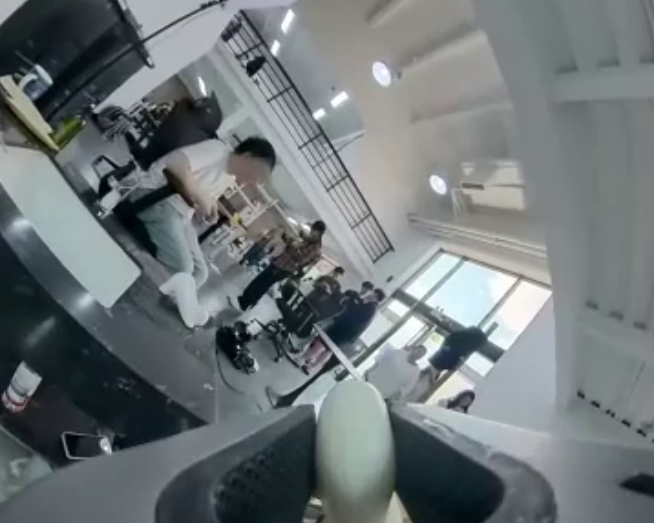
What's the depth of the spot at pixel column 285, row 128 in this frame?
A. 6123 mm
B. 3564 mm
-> A
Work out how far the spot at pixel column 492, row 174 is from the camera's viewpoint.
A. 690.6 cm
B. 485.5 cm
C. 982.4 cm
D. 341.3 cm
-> B
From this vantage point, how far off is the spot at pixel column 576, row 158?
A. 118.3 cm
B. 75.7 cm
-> A
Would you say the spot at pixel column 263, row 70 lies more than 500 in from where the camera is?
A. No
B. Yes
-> A
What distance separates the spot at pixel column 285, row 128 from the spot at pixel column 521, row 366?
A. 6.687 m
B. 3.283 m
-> A
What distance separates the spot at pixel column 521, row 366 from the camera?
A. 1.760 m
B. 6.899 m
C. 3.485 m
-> C
